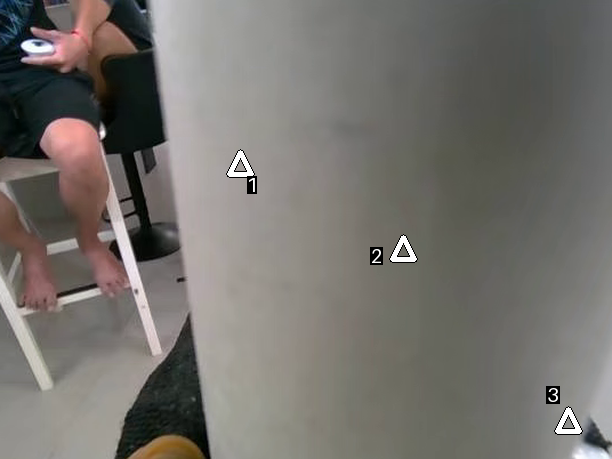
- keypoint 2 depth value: 4.1 centimeters.
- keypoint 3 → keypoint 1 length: 4.9 centimeters.
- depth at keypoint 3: 5.6 centimeters.
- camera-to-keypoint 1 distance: 4.4 centimeters.
